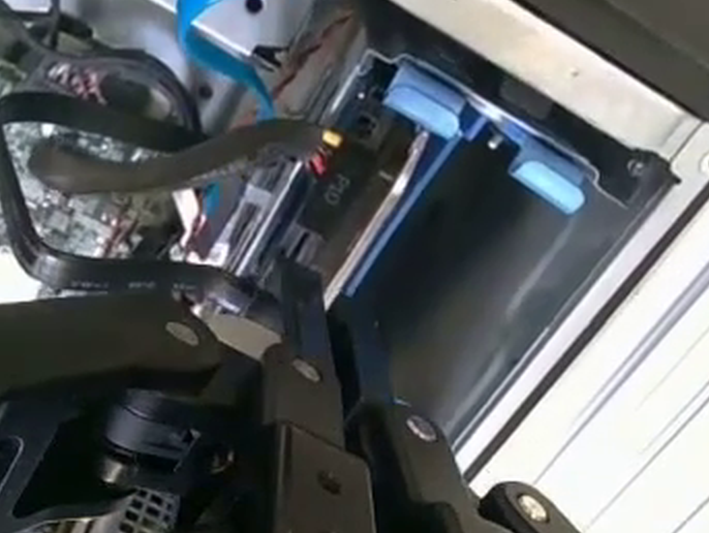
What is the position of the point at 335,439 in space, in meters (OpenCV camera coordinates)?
(-0.003, 0.023, 0.108)

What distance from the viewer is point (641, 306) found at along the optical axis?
1.204ft

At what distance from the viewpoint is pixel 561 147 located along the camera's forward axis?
0.599ft

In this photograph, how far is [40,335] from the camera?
0.10 metres

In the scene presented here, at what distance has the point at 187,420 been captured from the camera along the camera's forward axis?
108 mm

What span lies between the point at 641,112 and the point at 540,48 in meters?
0.02

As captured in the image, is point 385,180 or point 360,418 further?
point 385,180

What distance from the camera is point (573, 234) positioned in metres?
0.21

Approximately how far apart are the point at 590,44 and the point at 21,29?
0.744 ft

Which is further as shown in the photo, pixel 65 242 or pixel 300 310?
pixel 65 242

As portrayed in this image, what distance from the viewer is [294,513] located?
8.5 cm

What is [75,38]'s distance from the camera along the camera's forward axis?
30.5 centimetres

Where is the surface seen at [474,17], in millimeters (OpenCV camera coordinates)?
(22, -46, 160)

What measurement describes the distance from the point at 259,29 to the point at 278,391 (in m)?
0.14

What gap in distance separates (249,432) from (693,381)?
32.3cm

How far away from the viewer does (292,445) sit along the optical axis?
97 millimetres

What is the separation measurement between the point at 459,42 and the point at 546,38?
0.02 m

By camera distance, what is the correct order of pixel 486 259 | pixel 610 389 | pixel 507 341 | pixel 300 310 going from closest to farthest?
pixel 300 310 < pixel 507 341 < pixel 486 259 < pixel 610 389

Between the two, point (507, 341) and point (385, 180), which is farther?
point (507, 341)

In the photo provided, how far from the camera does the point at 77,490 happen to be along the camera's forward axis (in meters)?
0.10

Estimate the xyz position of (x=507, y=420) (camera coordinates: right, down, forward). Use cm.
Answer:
(3.7, 3.7, 19.8)

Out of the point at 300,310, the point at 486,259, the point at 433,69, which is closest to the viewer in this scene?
the point at 300,310

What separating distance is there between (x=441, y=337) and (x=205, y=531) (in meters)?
0.17
